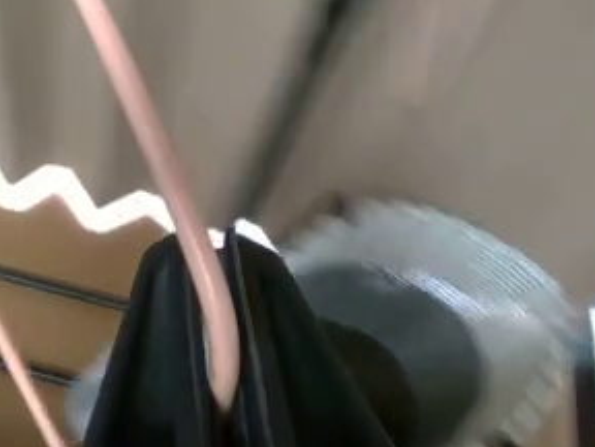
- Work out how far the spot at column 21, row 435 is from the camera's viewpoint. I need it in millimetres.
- 945 millimetres
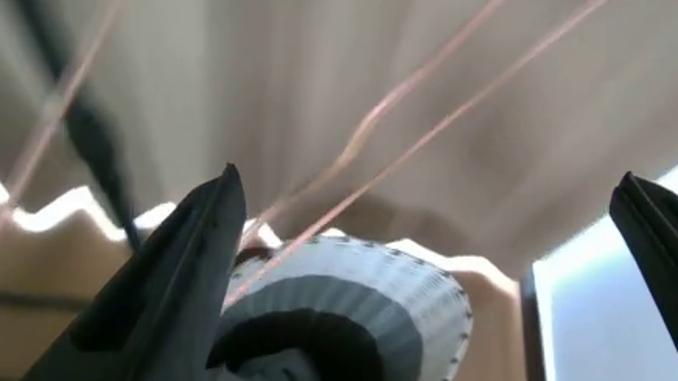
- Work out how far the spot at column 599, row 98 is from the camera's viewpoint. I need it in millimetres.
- 722 millimetres
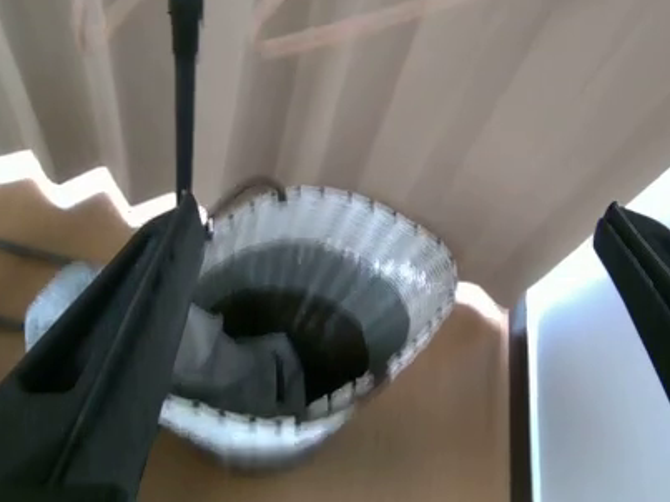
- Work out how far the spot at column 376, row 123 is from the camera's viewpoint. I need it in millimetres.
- 981 millimetres
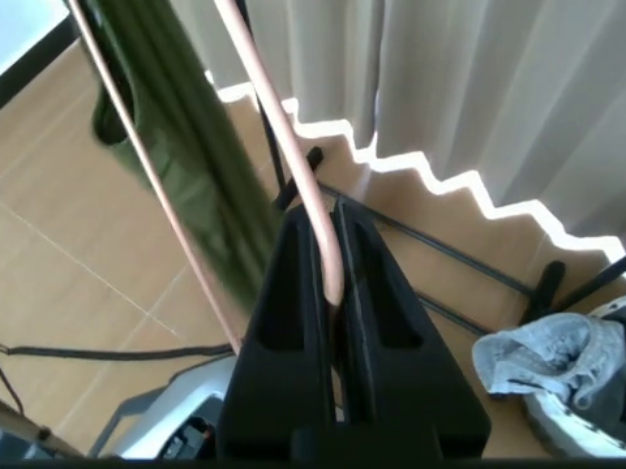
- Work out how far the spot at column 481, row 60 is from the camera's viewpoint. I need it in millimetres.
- 816 millimetres
